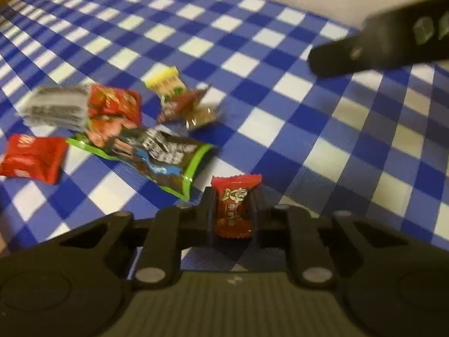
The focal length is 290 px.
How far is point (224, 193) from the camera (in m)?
0.14
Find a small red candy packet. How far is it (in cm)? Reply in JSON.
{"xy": [234, 206], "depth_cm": 14.3}
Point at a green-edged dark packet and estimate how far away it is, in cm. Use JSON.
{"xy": [151, 152], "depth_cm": 18.1}
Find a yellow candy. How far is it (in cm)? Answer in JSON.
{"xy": [166, 81], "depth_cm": 24.2}
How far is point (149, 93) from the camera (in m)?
0.24
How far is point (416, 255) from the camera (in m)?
0.06
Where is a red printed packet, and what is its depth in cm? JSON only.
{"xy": [114, 106], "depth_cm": 20.7}
